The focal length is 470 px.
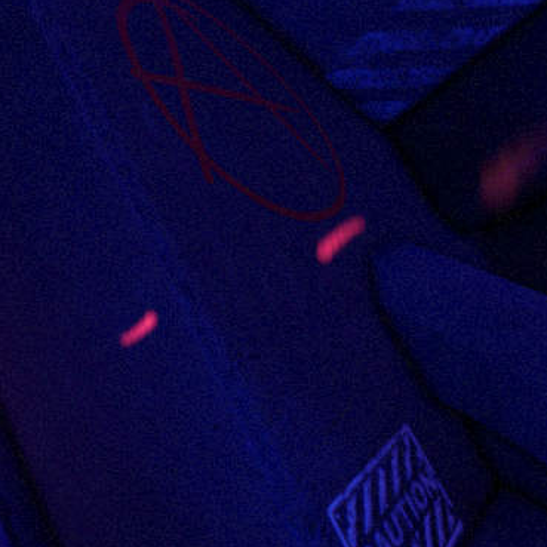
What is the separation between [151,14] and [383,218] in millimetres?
2134

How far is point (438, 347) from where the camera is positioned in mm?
2915

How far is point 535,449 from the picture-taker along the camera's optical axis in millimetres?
2712

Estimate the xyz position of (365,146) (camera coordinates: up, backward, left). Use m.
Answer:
(1.08, -4.19, -0.76)

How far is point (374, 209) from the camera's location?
3.72 metres

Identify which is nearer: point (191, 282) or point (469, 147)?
point (191, 282)

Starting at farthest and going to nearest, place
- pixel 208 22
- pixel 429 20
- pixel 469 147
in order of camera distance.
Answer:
pixel 469 147
pixel 429 20
pixel 208 22

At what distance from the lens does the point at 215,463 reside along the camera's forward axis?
2.10 meters

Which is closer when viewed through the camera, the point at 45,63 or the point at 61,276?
the point at 45,63

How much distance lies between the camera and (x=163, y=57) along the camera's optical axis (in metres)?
2.74

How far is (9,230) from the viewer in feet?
9.33

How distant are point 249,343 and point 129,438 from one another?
953 millimetres

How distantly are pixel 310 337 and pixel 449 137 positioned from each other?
9.30ft

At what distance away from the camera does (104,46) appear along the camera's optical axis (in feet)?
7.90

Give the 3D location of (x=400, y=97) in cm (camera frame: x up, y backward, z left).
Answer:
(155, -438, -110)

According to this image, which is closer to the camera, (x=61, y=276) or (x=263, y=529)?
(x=263, y=529)

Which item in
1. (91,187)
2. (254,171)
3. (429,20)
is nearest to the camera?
(91,187)

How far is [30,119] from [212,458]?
78.3 inches

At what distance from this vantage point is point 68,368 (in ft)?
8.98

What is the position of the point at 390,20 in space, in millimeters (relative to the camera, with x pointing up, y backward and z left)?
(1978, -3912, -892)

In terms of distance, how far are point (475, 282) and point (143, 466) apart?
240 cm

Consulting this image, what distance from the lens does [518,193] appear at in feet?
14.5

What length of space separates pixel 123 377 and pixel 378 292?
1678 mm
